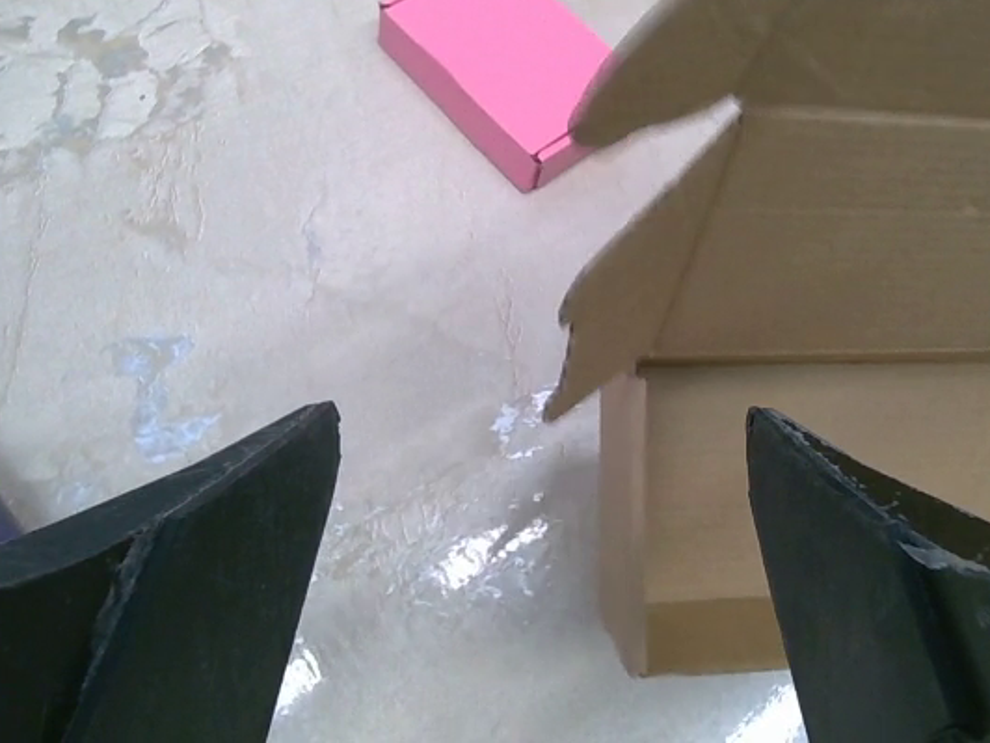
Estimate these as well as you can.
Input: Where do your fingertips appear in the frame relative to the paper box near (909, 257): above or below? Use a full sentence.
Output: The fingertips appear below the paper box near (909, 257) in the frame.
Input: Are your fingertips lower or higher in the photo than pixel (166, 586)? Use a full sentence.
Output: In the photo, the fingertips appear higher than pixel (166, 586).
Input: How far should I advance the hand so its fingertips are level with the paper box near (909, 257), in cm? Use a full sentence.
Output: Measured along the approach axis, the fingertips are short of the paper box near (909, 257) by 5.2 centimetres.
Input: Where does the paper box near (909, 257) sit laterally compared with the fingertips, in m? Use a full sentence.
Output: With respect to the gripper tips, the lateral displacement of the paper box near (909, 257) is 0.094 metres to the right.
